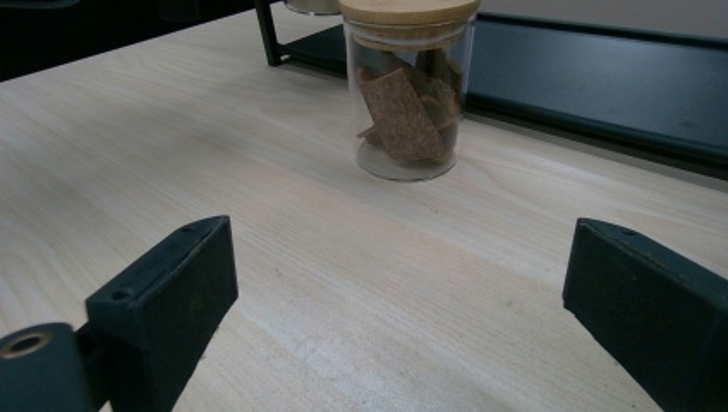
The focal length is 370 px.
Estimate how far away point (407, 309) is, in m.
0.15
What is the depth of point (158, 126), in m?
0.28
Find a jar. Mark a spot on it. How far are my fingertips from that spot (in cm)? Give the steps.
Where the fingertips would meet: at (393, 228), depth ≈ 11.2 cm
Jar: at (407, 35), depth ≈ 16.2 cm
Forward = object depth - fingertip depth = 16.2 - 11.2 = 5.0 cm
Right of the fingertips ≈ 1.0 cm
Down from the fingertips ≈ -8.1 cm
Total distance = sqrt(forward^2 + right^2 + down^2) = sqrt(5.0^2 + 1.0^2 + (-8.1)^2) = 9.6 cm
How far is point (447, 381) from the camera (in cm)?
12.4
